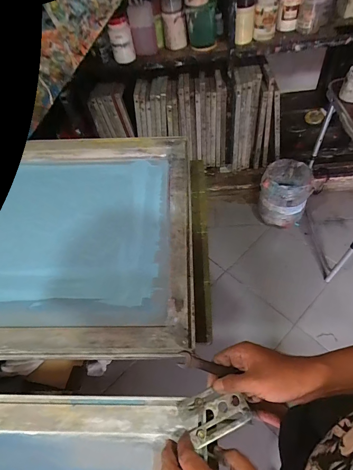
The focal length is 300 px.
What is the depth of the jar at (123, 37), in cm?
126.7
